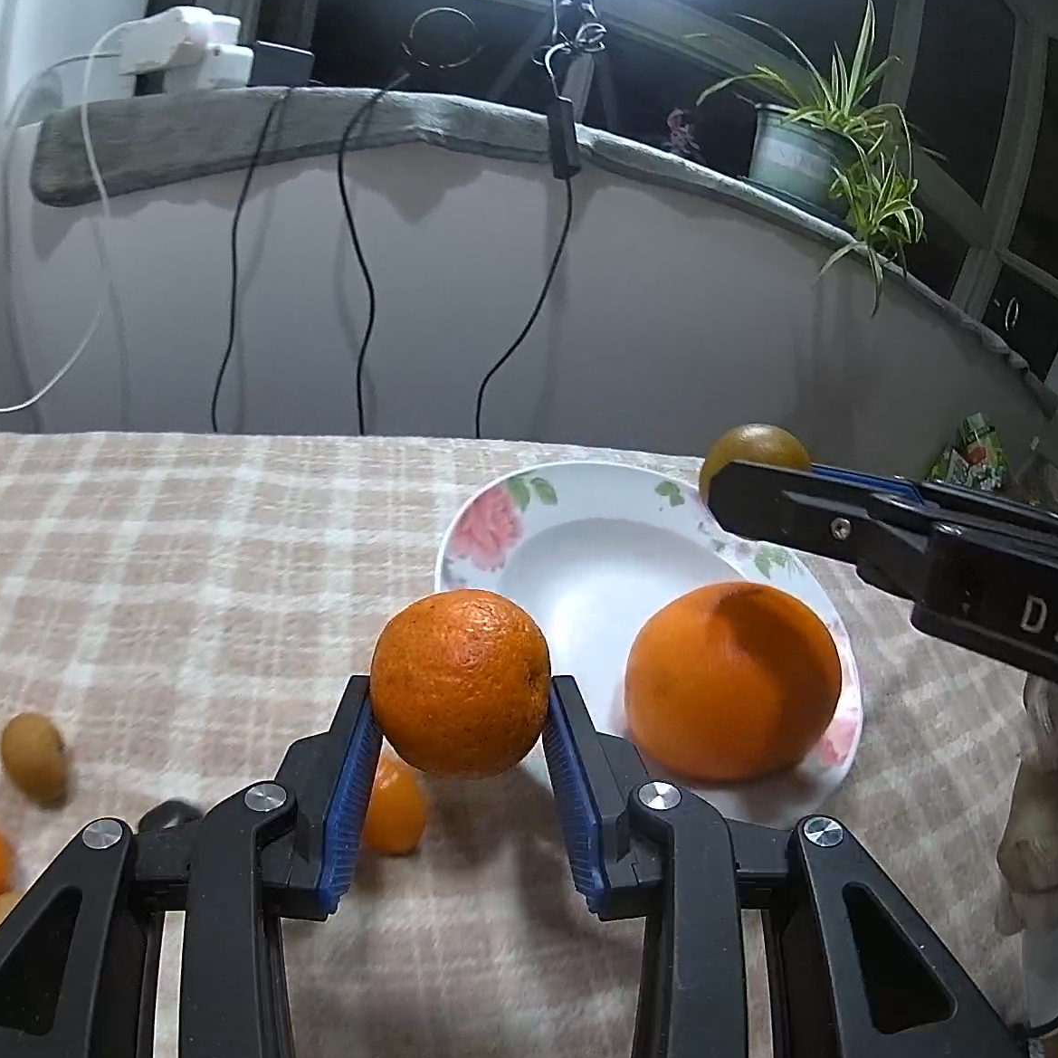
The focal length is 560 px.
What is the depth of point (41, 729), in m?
0.13
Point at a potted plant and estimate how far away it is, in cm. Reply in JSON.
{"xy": [827, 141], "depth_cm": 35.4}
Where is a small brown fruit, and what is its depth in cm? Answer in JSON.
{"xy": [33, 757], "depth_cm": 11.9}
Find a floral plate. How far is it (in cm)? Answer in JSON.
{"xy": [565, 526], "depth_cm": 23.5}
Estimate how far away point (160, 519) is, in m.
0.22
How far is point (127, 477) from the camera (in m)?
0.24
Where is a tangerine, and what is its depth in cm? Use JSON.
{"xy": [461, 682], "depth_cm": 9.5}
